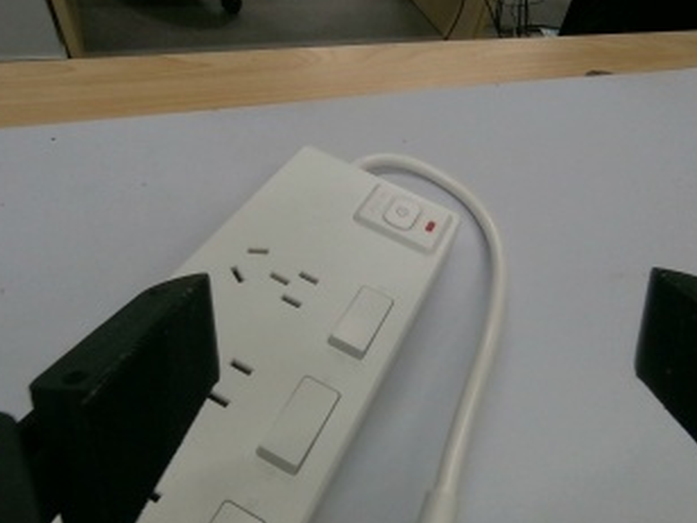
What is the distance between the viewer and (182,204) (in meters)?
0.241

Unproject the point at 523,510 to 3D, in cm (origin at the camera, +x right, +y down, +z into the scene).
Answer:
(6.3, 9.0, 17.2)

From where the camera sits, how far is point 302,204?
217mm

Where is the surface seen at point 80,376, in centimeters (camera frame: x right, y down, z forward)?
(-3.5, 1.5, 6.6)

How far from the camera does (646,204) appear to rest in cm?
29.1

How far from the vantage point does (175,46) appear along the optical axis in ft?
4.578

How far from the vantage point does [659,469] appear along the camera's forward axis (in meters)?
0.187

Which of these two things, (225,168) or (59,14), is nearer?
(225,168)

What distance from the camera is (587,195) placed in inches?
11.33

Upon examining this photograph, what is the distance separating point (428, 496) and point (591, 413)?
9.4 cm

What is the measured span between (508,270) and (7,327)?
0.215m

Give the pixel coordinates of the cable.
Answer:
(485, 333)

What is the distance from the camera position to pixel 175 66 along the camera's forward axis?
0.345 metres

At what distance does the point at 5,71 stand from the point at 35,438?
1.106 ft

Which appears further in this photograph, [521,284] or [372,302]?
[521,284]

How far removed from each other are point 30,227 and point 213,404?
130mm

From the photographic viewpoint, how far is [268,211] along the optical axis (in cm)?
21.2

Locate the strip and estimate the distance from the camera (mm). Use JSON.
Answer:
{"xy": [315, 356], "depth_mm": 172}

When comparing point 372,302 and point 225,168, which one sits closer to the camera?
point 372,302
